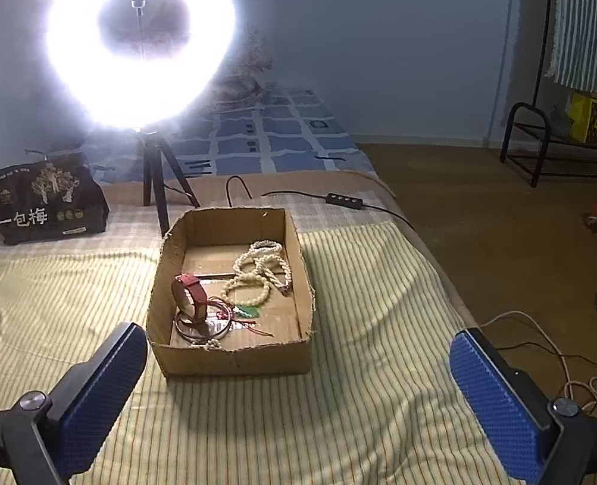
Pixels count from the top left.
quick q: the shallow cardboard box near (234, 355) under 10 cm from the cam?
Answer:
No
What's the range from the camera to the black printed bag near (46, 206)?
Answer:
53.6 cm
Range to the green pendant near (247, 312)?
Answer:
44.5 cm
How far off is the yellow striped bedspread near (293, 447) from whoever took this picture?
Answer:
30.8 cm
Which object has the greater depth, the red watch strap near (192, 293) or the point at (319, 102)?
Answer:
The point at (319, 102)
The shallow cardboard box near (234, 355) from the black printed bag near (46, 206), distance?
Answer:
46.4 cm
